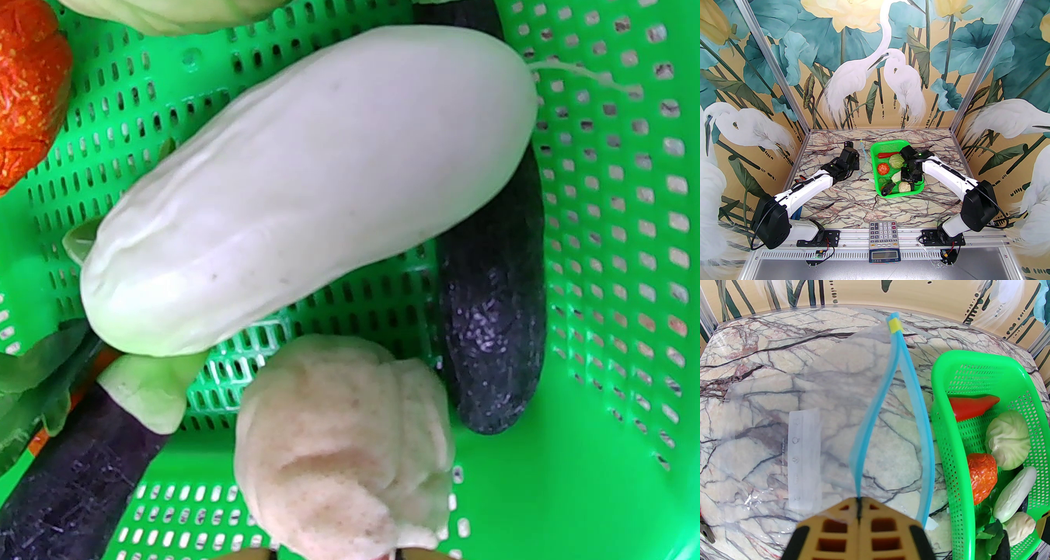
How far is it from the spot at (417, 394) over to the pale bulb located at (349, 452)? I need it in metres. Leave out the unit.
0.030
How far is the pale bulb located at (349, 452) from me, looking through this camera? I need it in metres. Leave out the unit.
0.120
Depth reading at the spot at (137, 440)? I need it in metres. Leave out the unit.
0.135
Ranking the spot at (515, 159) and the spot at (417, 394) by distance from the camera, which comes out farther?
spot at (417, 394)
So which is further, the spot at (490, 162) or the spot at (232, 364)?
spot at (232, 364)
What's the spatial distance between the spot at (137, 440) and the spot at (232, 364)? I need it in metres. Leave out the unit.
0.059
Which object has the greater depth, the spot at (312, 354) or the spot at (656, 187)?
spot at (312, 354)
